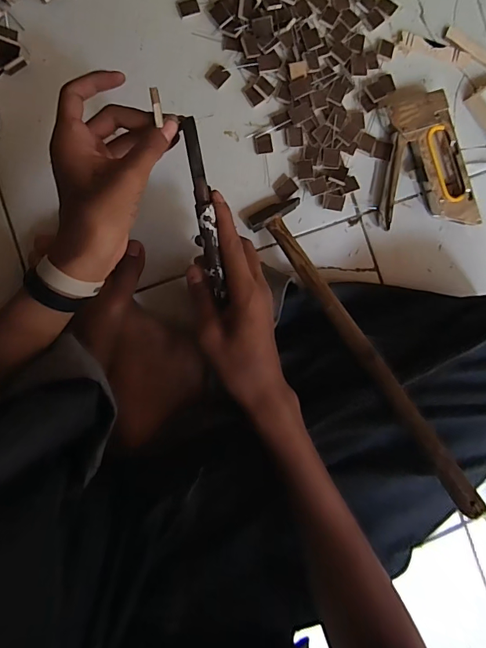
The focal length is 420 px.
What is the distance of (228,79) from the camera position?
44.8 cm

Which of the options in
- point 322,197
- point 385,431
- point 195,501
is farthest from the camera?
point 322,197

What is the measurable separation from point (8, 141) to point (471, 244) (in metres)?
0.576

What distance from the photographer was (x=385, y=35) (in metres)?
0.477

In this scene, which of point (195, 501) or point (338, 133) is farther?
point (338, 133)

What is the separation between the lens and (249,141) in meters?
0.473

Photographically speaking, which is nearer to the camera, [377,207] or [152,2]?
[152,2]

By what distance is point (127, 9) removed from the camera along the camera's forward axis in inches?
15.89

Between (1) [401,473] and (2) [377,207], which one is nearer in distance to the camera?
(1) [401,473]

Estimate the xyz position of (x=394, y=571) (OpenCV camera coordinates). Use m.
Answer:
(0.130, 0.204, 0.465)

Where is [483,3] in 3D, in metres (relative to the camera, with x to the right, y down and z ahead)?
(0.319, -0.422, 0.495)

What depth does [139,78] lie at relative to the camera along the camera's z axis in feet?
1.394

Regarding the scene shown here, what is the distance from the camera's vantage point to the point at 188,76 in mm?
439

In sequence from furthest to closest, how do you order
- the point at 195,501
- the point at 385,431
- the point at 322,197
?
the point at 322,197, the point at 385,431, the point at 195,501

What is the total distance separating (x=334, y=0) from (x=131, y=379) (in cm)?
50.1

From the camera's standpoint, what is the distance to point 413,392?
445mm

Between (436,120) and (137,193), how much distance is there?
40.4cm

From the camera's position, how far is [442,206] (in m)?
0.520

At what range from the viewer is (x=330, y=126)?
1.570ft

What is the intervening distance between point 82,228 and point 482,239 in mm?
503

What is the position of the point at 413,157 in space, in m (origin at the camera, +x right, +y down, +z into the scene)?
(0.212, -0.213, 0.515)

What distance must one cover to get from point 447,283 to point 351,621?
14.33 inches

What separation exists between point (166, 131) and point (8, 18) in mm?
281
